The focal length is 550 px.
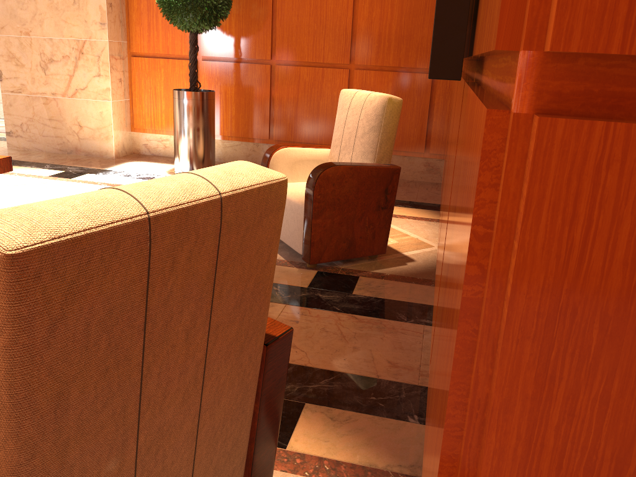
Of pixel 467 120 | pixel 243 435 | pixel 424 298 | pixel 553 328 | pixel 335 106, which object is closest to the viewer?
pixel 553 328

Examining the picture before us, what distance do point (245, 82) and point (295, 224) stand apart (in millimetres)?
2918

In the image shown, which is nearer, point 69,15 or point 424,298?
point 424,298

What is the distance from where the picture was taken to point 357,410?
1886mm

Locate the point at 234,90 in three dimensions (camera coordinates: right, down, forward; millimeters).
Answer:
(-862, -1301, 5676)

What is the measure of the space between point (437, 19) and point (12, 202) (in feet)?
13.1

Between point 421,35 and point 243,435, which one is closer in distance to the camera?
point 243,435

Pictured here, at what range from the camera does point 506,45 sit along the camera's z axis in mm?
469

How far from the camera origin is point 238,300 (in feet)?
3.27

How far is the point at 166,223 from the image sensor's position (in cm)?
78

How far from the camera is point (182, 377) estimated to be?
0.93m

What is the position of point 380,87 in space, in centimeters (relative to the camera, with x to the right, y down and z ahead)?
(61, -125, 534)

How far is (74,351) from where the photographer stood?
70 cm

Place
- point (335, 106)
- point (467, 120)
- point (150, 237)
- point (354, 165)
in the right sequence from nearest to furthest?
point (150, 237) < point (467, 120) < point (354, 165) < point (335, 106)

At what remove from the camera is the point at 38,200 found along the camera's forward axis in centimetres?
417

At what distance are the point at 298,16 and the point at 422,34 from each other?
1208 millimetres

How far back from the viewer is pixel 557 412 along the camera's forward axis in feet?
1.63

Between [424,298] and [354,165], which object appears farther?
[354,165]

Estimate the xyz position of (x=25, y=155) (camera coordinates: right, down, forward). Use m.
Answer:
(-3.06, -0.64, 5.76)

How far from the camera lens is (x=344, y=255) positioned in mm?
3148

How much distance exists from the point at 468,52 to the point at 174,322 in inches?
32.0

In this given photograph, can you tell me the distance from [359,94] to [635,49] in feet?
9.89

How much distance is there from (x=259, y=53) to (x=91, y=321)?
16.8 ft
